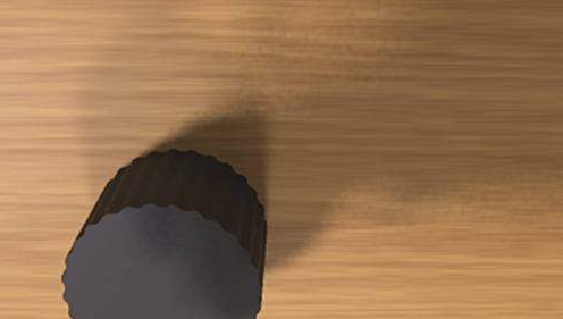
Prompt: What distance separates the cap seen at x=169, y=261 from the camera? Write numbers in words.
Response: sixteen centimetres

Prompt: Compute the depth of pixel x=162, y=125 in camera coordinates. Write numbers in words.
Response: eighteen centimetres

Prompt: depth of pixel x=287, y=212
Write numbers in words.
Response: nineteen centimetres

Prompt: Tell me how far into the scene pixel x=173, y=75 sits, measured from the camera. Write numbers in words.
Response: eighteen centimetres

Prompt: What distance is pixel x=493, y=98 from the camera at? Write numbers in words.
Response: eighteen centimetres

Prompt: What's the as-the-crow-flies distance from the cap seen at x=169, y=261 to pixel x=162, y=125? Write numbers in words.
Response: four centimetres

Prompt: Pixel x=343, y=137 or pixel x=173, y=221: which one is nearer the camera?
Response: pixel x=173, y=221

Prompt: Next, the distance between pixel x=85, y=35 and pixel x=343, y=137. Write numbers in words.
Response: seven centimetres

